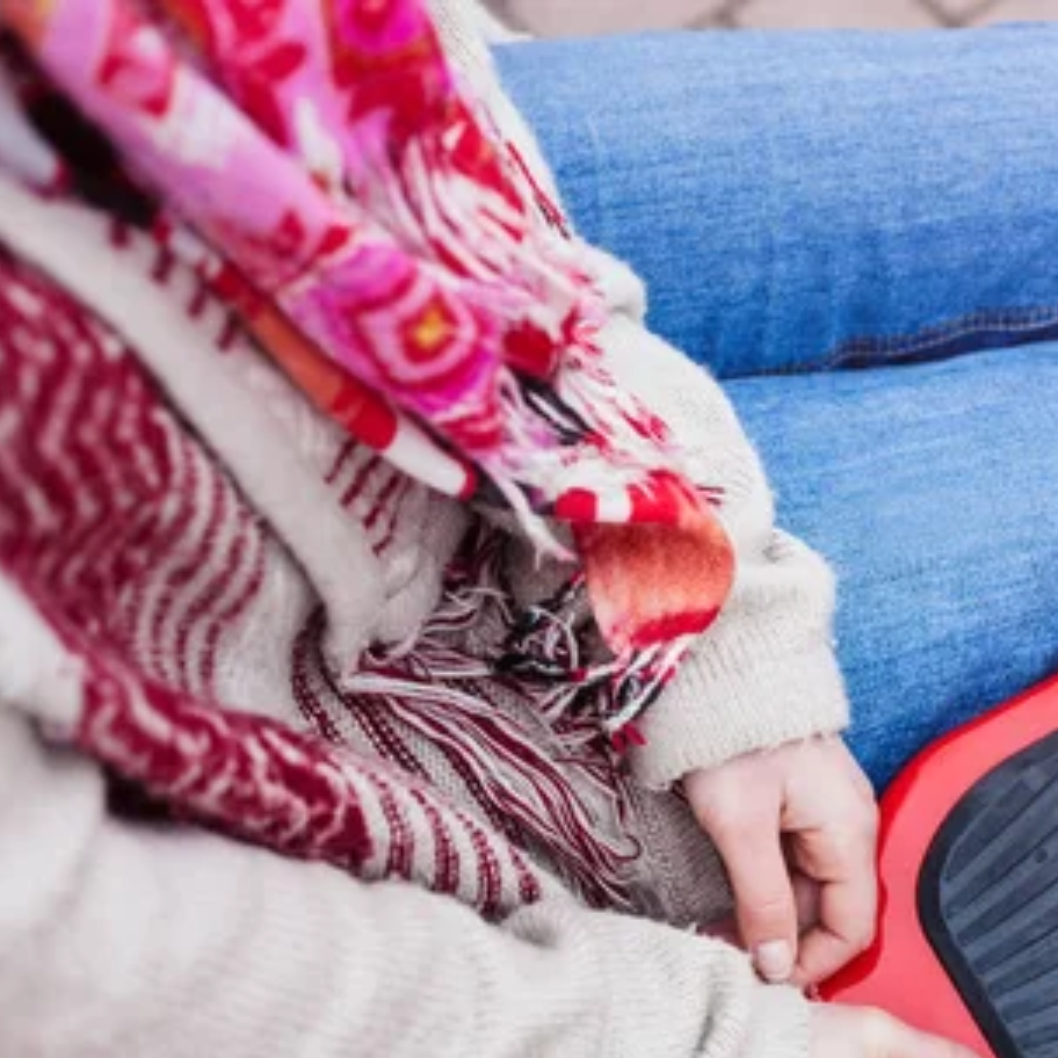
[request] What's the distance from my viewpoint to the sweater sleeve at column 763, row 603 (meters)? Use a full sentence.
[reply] The depth of the sweater sleeve at column 763, row 603 is 0.90 m.
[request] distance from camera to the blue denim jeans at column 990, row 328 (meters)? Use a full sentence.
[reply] From the lens, the blue denim jeans at column 990, row 328 is about 1.06 m away.
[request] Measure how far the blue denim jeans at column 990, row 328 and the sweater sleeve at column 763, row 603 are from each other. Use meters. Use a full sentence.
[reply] As the crow flies, the blue denim jeans at column 990, row 328 to the sweater sleeve at column 763, row 603 is 0.21 m.
